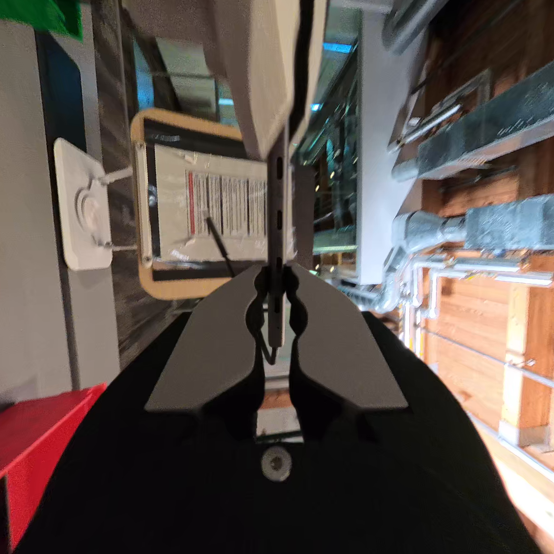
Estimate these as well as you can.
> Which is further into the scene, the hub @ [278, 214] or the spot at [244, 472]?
The hub @ [278, 214] lies farther out.
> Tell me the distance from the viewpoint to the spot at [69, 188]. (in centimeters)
Roughly 47.0 centimeters.
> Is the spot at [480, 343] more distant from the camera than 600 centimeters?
no
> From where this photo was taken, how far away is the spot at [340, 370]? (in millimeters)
The depth is 72 millimeters.
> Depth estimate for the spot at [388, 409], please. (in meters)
0.063 meters from the camera.
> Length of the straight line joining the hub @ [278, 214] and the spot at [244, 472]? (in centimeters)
About 9.3 centimeters, straight-line.
